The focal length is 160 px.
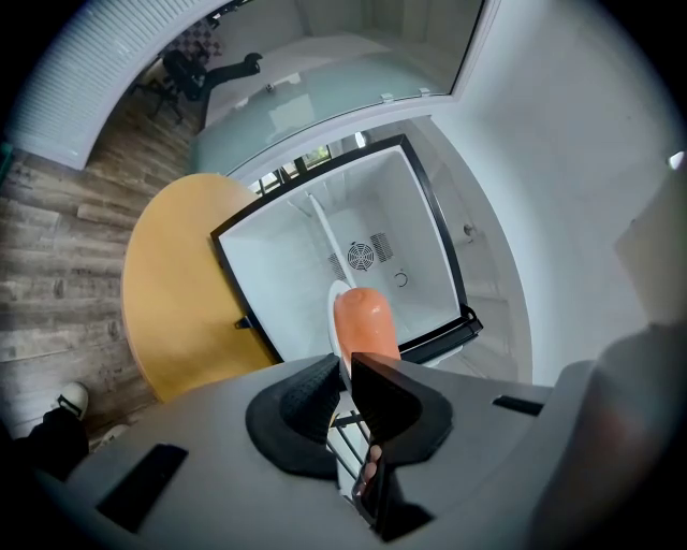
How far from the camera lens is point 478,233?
7.043ft

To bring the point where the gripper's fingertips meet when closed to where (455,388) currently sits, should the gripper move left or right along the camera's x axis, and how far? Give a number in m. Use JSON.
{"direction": "right", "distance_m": 0.039}

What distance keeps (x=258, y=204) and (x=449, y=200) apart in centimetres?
314.7

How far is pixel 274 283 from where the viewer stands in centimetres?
42.6

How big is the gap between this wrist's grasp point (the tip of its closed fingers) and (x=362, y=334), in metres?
0.016

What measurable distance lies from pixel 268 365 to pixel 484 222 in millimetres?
1650

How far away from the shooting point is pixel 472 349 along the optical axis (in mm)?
3265

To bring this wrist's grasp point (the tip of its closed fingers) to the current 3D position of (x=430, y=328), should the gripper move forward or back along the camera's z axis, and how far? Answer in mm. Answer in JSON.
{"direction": "forward", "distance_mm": 213}

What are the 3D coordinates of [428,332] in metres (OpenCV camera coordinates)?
(0.185, 0.128, 0.322)

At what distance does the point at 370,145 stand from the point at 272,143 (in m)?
1.122

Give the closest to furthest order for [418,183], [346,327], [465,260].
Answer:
[346,327] → [418,183] → [465,260]

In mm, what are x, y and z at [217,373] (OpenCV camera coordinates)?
(-224, 175, 216)

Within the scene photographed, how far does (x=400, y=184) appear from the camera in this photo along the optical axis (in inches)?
12.27

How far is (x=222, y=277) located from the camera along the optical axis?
0.325 meters

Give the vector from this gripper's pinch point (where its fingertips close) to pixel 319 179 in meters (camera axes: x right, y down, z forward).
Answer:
(-0.054, -0.228, 0.165)

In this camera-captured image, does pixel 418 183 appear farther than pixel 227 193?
No

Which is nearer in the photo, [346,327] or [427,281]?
[346,327]

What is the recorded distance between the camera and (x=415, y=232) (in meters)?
0.359

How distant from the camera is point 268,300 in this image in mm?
372

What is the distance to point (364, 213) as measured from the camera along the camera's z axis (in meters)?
0.480

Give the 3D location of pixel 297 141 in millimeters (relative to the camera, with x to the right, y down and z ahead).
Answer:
(-332, -950, 946)

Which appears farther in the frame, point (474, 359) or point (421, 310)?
point (474, 359)

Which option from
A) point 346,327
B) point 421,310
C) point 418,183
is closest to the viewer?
point 346,327

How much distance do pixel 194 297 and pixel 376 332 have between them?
0.325m

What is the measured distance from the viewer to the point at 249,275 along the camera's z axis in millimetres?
340

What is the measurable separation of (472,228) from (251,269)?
9.825 feet

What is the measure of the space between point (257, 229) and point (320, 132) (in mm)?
1089
